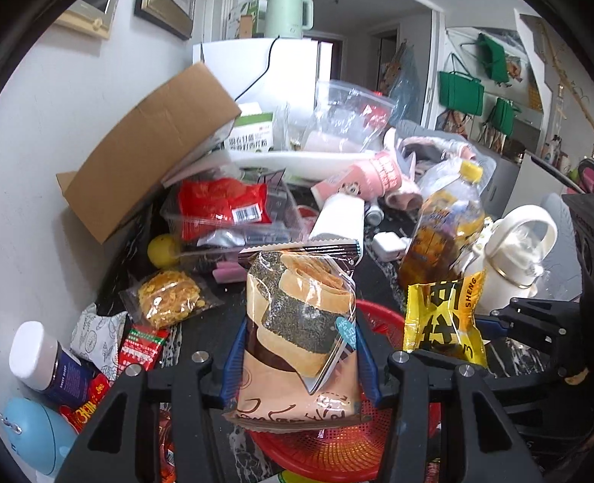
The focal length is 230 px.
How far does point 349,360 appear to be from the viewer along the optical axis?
0.296 feet

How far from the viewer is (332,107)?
17.17 inches

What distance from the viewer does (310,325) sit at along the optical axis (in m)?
0.100

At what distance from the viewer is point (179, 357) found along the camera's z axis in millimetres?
218

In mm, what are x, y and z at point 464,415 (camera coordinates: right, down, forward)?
(50, 50, 40)

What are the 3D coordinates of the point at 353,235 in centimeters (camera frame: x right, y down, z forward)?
(7.9, -0.9, 32.5)

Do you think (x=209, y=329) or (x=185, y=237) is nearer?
(x=209, y=329)

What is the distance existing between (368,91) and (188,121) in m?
0.381

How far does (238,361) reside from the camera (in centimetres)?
8.4

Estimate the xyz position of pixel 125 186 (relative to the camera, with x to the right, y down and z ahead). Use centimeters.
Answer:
(-18.9, -6.3, 20.1)

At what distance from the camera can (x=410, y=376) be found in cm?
6.2

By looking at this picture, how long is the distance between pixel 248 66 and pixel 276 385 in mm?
873

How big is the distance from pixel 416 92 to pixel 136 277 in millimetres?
2160

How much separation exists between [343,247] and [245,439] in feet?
0.640

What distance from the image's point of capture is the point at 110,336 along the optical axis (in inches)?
7.43

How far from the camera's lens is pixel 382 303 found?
29.6 cm

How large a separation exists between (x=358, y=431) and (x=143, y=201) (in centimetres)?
35.9

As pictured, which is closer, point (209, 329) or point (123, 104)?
point (209, 329)

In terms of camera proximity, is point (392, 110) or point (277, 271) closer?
point (277, 271)

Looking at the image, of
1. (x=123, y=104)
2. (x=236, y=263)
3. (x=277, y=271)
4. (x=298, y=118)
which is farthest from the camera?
(x=298, y=118)

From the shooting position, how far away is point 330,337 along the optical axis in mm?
96

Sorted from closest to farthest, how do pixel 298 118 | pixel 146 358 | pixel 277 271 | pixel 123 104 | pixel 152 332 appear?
1. pixel 277 271
2. pixel 146 358
3. pixel 152 332
4. pixel 123 104
5. pixel 298 118

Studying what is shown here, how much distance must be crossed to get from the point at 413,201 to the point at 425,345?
0.421 m
